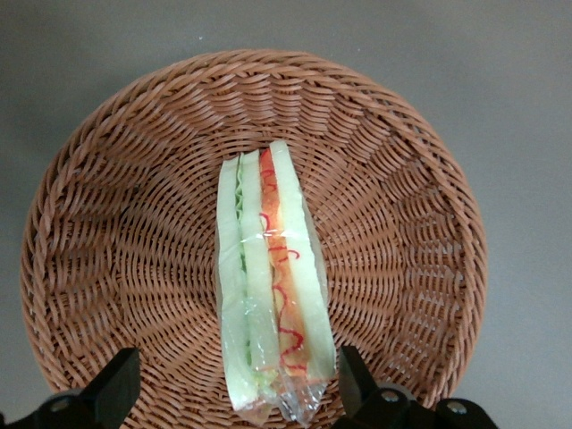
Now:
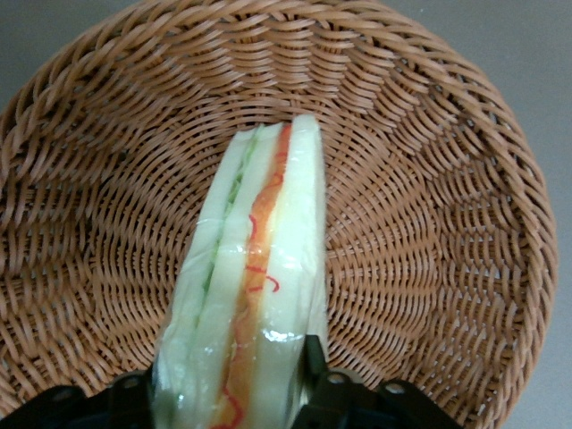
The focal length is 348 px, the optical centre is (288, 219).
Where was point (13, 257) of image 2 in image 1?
[60, 277]
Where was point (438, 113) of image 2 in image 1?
[374, 129]
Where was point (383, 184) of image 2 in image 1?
[344, 189]
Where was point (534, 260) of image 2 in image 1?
[464, 234]
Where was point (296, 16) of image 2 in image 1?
[255, 73]
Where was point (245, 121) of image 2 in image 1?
[228, 151]
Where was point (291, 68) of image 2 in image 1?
[259, 108]
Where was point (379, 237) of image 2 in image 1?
[346, 231]
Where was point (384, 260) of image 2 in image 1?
[353, 250]
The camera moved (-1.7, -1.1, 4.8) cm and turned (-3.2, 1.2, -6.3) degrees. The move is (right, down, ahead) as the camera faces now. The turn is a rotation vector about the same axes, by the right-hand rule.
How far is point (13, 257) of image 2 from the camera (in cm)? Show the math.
In image 1: (60, 277)
Lens distortion: small
Without the rotation = (60, 277) rotated by (3.2, -1.2, 6.3) degrees = (47, 232)
Disparity in x = 47 - 13 = 34 px
Pixels from centre = 47 - 288 = -241 px
Depth = (focal length * move right - pixels from centre * move ahead) / disparity = (348 * (-1.7) - (-241) * 4.8) / 34 = (-591.6 - (-1156.8)) / 34 = 565.2 / 34 = 16.6 cm
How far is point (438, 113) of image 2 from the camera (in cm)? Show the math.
In image 1: (374, 129)
Lens distortion: small
Without the rotation = (374, 129) rotated by (3.2, -1.2, 6.3) degrees = (378, 118)
Disparity in x = 378 - 438 = -60 px
Pixels from centre = 378 - 288 = 90 px
Depth = (focal length * move right - pixels from centre * move ahead) / disparity = (348 * (-1.7) - 90 * 4.8) / (-60) = (-591.6 - 432) / (-60) = -1023.6 / (-60) = 17.1 cm
